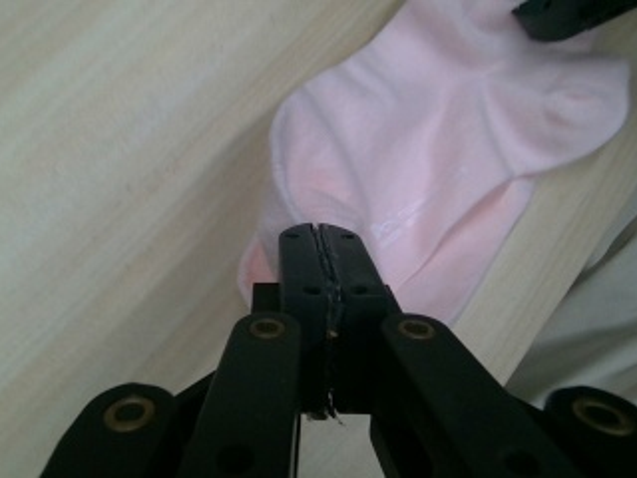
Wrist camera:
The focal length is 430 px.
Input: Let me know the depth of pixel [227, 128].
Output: It's roughly 6.4in from the lens.
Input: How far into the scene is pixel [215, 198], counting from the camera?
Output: Looks like 6.2in.
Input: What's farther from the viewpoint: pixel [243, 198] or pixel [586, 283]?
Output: Pixel [586, 283], it's more distant.
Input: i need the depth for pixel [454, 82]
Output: Pixel [454, 82] sits about 7.0in away.
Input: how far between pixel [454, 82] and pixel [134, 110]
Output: Roughly 5.0in.
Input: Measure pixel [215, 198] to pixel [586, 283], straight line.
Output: Looks like 7.5in.
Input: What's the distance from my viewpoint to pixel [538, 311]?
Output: I'd say 7.0in.
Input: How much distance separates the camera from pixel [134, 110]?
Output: The depth is 6.2in.
